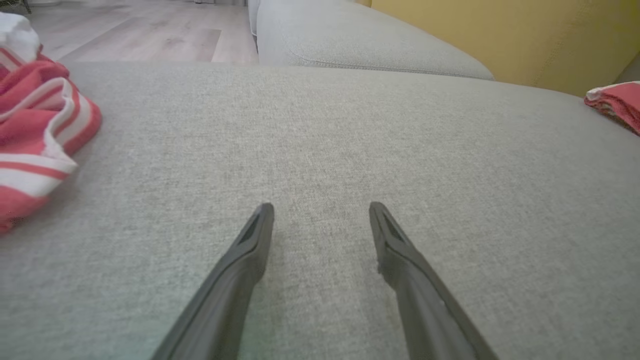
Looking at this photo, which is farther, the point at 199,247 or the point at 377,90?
the point at 377,90

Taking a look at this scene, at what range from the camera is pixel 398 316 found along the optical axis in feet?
0.297

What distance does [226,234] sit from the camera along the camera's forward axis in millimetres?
103

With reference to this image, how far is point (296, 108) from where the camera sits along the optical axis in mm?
190

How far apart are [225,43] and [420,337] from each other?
1.988 m

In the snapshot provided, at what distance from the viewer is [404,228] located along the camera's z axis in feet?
0.386

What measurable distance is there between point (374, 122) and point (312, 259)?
127mm

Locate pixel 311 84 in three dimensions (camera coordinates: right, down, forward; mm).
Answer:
(-9, -103, 236)

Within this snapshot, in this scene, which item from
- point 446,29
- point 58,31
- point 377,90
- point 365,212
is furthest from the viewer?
point 58,31

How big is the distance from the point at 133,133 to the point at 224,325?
13.9 cm

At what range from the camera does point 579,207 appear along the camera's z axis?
14.9 cm

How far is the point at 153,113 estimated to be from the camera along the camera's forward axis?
0.162 metres

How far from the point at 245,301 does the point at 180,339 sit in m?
0.021

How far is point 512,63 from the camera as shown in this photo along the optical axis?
2.027 ft

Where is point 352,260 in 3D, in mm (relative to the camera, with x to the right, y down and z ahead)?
(13, 29, 103)

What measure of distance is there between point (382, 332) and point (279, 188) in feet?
0.256

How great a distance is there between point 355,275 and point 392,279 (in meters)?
0.019

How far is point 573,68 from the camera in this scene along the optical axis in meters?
0.551

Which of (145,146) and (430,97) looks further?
(430,97)

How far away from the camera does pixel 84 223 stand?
98 mm

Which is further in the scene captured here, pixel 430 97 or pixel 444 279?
pixel 430 97

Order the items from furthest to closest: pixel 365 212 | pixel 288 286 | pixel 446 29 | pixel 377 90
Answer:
pixel 446 29
pixel 377 90
pixel 365 212
pixel 288 286

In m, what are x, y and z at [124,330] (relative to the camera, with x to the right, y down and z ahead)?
(-0.063, 0.045, 0.075)
